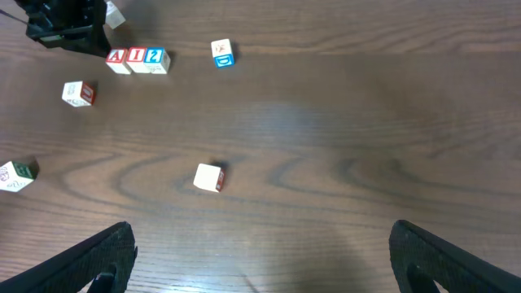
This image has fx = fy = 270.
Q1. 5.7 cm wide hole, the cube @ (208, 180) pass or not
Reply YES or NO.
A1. YES

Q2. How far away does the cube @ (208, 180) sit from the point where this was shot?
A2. approximately 35.2 cm

